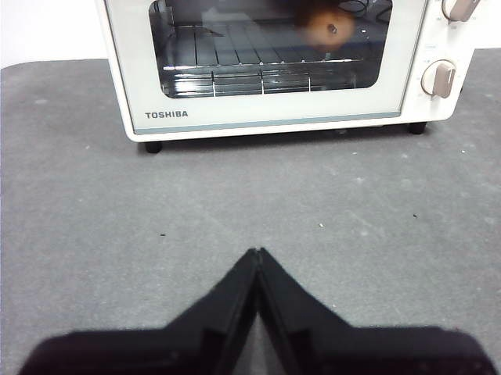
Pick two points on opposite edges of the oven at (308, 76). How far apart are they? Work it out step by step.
Physical size ≈ 35.5 cm
Edges: (112, 76), (465, 76)
Size in the image = 465 - 112 = 353 px
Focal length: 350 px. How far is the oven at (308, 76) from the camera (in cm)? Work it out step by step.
Depth = focal length · physical size / size in the image = 350 · 35.5 / 353 = 35.2 cm
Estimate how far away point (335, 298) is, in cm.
24.3
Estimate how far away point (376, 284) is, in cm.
25.2
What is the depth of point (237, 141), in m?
0.423
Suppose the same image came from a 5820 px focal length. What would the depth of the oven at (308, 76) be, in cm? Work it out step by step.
Depth = focal length · physical size / size in the image = 5820 · 35.5 / 353 = 585.3 cm
